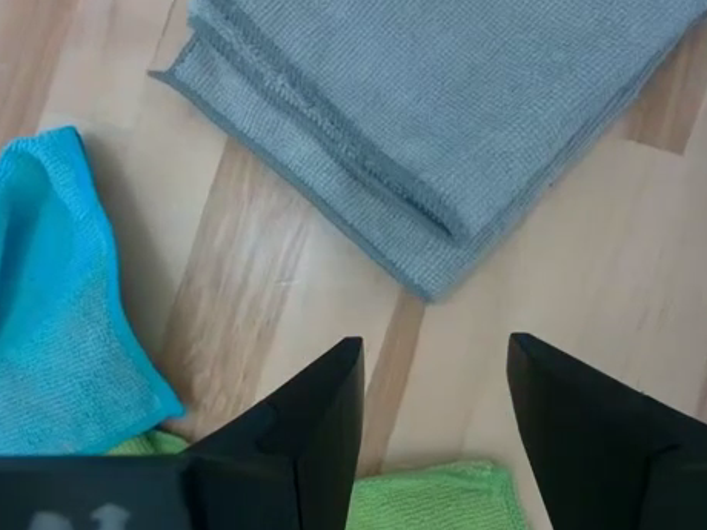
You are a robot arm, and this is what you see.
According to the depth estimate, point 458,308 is 19.5cm from the camera.
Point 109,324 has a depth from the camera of 19.6cm.
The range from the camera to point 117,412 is 20.0cm.
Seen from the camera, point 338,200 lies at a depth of 20.5cm.
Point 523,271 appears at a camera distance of 19.1cm.
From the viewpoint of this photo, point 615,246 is 18.5cm away.
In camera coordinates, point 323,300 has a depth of 20.5cm.
